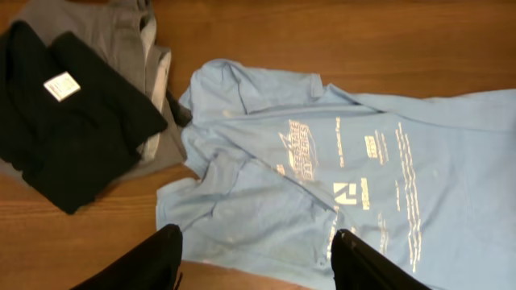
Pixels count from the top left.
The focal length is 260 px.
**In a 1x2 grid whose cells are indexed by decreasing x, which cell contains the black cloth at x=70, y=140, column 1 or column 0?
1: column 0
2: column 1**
2: column 1

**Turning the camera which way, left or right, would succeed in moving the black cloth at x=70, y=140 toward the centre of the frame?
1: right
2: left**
2: left

